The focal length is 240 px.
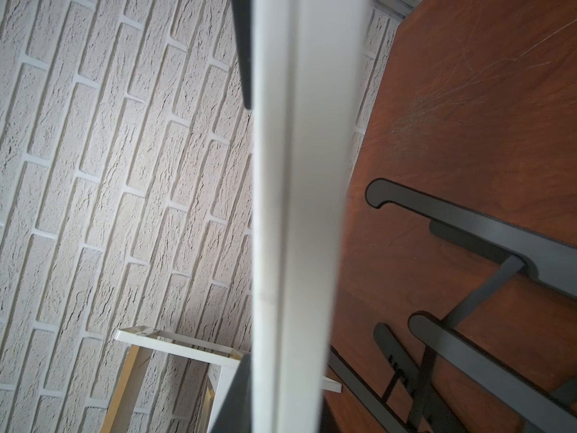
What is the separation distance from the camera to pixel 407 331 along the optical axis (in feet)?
1.069

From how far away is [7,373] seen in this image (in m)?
0.489

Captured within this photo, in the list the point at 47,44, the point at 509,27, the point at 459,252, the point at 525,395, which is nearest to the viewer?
the point at 525,395

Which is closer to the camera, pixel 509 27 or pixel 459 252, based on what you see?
pixel 459 252

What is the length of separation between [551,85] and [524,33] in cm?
8.9

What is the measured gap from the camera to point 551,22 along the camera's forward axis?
279mm

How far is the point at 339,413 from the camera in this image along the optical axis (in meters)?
0.081

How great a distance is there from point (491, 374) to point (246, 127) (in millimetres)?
546

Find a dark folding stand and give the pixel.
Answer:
(496, 246)

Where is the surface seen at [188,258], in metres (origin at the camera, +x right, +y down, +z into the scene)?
(-0.238, 0.093, 0.560)

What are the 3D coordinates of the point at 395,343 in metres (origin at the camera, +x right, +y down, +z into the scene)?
(0.145, 0.162, 0.335)

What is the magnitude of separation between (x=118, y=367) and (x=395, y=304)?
62.6cm

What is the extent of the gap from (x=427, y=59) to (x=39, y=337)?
3.136 ft

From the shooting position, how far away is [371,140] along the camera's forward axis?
0.570 m

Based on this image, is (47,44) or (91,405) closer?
(47,44)

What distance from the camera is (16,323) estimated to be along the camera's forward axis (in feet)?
1.593

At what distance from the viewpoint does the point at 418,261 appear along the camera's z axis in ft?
1.127

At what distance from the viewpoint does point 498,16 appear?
0.345 metres
